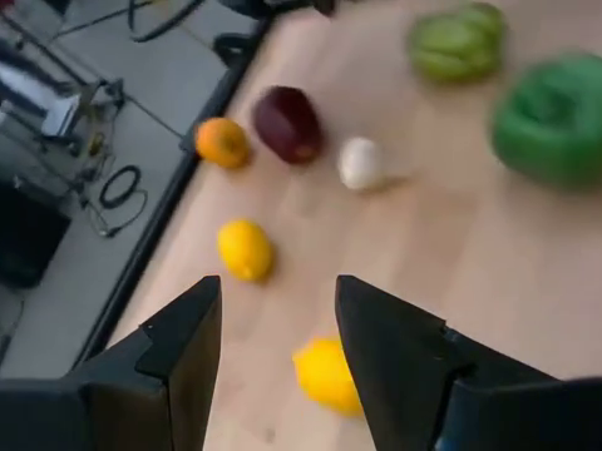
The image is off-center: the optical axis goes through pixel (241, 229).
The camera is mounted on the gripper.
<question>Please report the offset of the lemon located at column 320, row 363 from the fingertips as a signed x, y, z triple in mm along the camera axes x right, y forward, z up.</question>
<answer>46, 179, -76</answer>
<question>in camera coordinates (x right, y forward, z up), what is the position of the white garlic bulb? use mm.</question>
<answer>107, 361, 52</answer>
